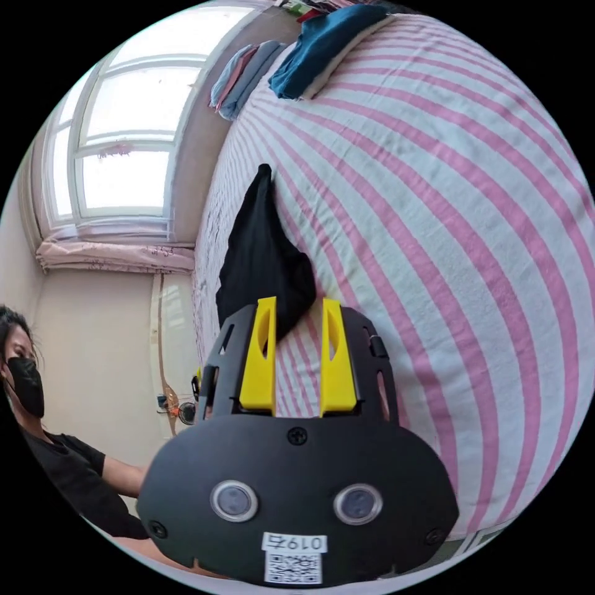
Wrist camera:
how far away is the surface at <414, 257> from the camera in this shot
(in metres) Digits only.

0.14

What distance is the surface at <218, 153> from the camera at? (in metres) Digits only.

1.46

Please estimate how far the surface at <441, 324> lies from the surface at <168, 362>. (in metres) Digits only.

2.73

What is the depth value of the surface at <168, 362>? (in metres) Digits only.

1.88

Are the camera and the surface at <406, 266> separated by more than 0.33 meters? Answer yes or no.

No

